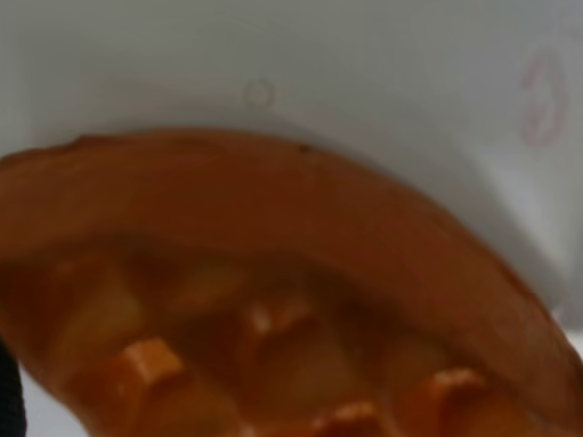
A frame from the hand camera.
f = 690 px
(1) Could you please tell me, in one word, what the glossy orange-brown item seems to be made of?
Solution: Plastic
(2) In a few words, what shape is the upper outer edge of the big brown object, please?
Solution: A smooth, rounded arc
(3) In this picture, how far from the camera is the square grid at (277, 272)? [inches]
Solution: The square grid at (277, 272) lies at roughly 3.6 inches from the camera.
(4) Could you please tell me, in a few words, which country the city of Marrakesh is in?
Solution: Morocco
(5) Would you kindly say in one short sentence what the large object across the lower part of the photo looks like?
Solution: It looks like a brown waffle.
